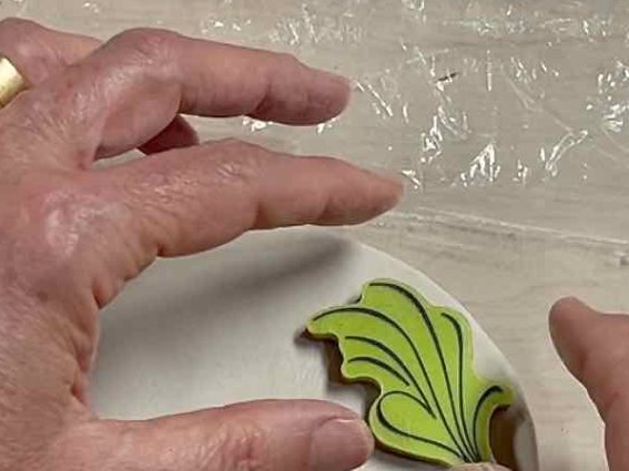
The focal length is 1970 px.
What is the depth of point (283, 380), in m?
0.43
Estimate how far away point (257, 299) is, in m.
0.43
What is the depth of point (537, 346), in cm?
44.6
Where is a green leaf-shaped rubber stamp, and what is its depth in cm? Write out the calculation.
Location: (415, 372)
Endpoints: (358, 300), (485, 459)
Span in pixels = sqrt((485 - 358)**2 + (459 - 300)**2) = 203 px
Actual span ~ 4.4 cm
Distance from the camera = focal length * actual span / span in pixels = 1970 * 4.4 / 203 = 42.7 cm
